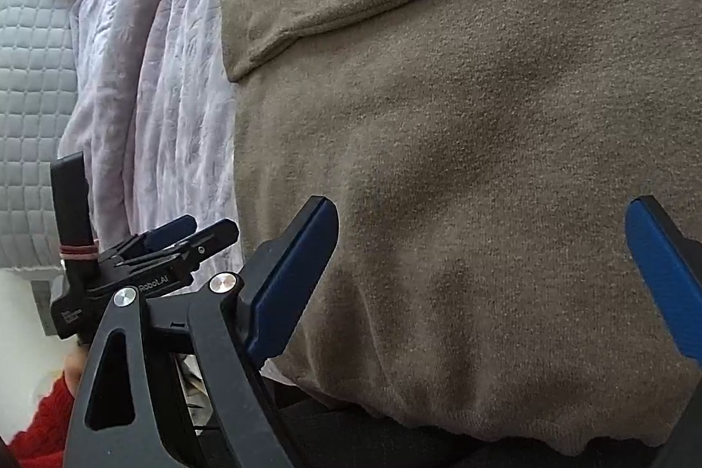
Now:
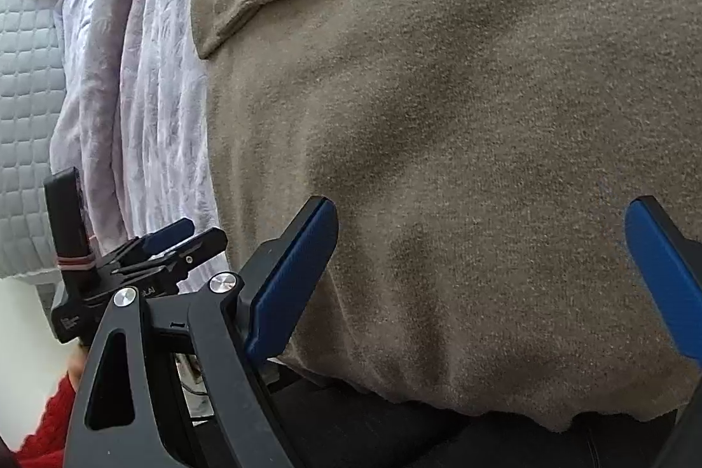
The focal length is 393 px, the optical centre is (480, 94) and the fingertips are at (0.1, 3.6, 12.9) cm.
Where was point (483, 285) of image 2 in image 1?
[521, 316]
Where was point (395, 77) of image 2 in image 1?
[444, 122]
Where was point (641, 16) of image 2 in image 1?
[676, 78]
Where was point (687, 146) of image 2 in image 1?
out of view
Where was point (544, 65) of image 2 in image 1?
[587, 118]
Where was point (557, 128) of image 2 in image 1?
[597, 176]
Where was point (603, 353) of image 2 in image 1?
[628, 377]
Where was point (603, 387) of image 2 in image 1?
[625, 411]
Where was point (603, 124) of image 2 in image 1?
[638, 174]
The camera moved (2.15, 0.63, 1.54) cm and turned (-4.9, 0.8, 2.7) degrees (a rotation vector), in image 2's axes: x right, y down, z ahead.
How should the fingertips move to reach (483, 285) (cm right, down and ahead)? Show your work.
In image 1: (521, 316)
Lens distortion: too large to triangulate
Depth ≈ 17.3 cm
Right of the camera ≈ 0.2 cm
Down from the camera ≈ 9.2 cm
From the fingertips = (right, down, depth) − fingertips = (0.2, 9.2, 17.3) − (0.1, 3.6, 12.9) = (0.1, 5.6, 4.4) cm
If I closed now, would that point be between the fingertips? no
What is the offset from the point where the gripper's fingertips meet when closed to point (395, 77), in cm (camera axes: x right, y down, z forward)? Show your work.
In image 1: (444, 122)
Lens distortion: small
Without the rotation = (444, 122) rotated by (4.9, -0.8, -2.7) degrees = (439, 90)
Shift in x = 439 − 395 = 44 px
Pixels from centre = 439 − 480 = -41 px
Depth = (focal length × move right − pixels from centre × move ahead) ÷ shift = (393 × 2.15 − (-41) × 1.54) ÷ 44 = (844.95 − (-63.14)) ÷ 44 = 908.09 ÷ 44 = 20.6 cm
Right of the camera = (x − centre x) × depth ÷ focal length = (395 − 480) × 20.6 ÷ 393 = -4.5 cm
Down from the camera = (y − centre y) × depth ÷ focal length = (77 − 94) × 20.6 ÷ 393 = -0.9 cm
From the fingertips = (right, down, depth) − fingertips = (-4.5, -0.9, 20.6) − (0.1, 3.6, 12.9) = (-4.6, -4.5, 7.7) cm
If I closed now, would that point be between the fingertips? no
